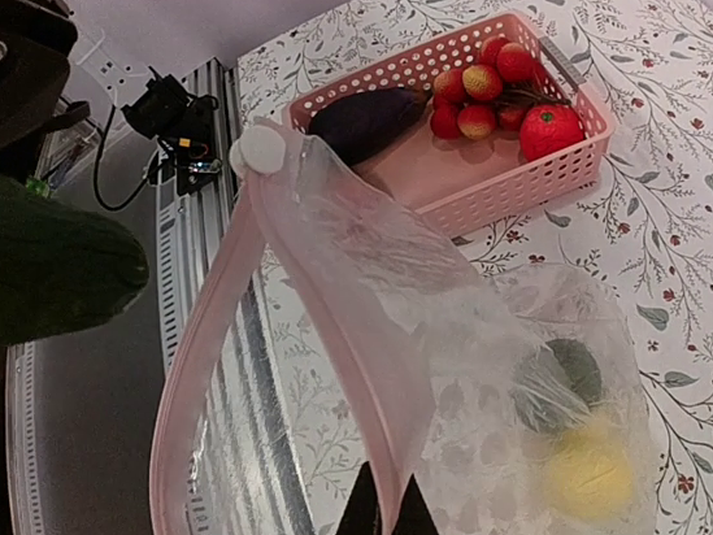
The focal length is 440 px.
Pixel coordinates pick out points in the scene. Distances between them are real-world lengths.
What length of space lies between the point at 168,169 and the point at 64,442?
451 millimetres

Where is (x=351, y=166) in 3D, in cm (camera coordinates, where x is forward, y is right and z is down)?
(49.2, -0.6, -11.4)

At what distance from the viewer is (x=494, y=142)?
0.45 m

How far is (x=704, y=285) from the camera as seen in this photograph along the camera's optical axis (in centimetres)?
31.3

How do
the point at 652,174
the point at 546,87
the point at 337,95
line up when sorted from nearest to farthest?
the point at 652,174
the point at 546,87
the point at 337,95

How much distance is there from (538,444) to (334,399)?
0.21 m

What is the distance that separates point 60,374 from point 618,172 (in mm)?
799

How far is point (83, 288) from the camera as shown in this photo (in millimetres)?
90

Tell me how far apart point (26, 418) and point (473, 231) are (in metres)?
0.75

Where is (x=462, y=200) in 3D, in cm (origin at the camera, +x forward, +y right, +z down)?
(35.8, 8.9, -5.6)

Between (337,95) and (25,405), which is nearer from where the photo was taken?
(337,95)

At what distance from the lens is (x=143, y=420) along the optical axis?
48.2 cm

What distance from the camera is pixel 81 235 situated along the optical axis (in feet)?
0.30

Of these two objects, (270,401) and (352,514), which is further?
(270,401)

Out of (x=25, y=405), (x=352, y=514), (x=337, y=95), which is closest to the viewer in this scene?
(x=352, y=514)

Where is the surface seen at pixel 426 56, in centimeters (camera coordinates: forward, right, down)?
(45.1, 7.7, -23.6)

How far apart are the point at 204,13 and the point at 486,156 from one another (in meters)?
0.57

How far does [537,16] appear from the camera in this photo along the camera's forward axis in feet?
1.65

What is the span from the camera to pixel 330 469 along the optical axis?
0.38 m

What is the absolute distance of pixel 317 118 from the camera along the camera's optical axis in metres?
0.46

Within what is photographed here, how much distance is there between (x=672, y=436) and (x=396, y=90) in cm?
43.9

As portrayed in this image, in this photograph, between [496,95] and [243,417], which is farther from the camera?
[243,417]

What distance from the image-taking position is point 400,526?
67 millimetres
